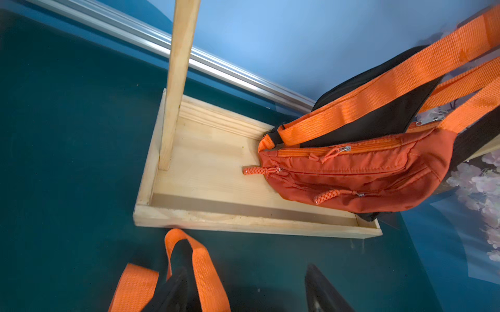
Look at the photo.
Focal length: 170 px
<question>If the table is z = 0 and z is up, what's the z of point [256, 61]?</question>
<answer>0.084 m.</answer>
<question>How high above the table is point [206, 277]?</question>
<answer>0.057 m.</answer>
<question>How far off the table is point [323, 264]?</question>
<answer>0.000 m.</answer>
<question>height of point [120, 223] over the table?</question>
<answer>0.000 m.</answer>
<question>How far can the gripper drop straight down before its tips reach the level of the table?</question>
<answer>0.219 m.</answer>
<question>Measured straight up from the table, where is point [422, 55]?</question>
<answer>0.295 m.</answer>
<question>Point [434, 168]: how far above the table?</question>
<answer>0.240 m.</answer>
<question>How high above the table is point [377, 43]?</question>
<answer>0.239 m.</answer>
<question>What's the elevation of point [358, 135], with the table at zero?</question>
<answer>0.186 m.</answer>
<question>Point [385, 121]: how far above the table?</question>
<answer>0.224 m.</answer>
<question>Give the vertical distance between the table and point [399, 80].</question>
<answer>0.266 m.</answer>
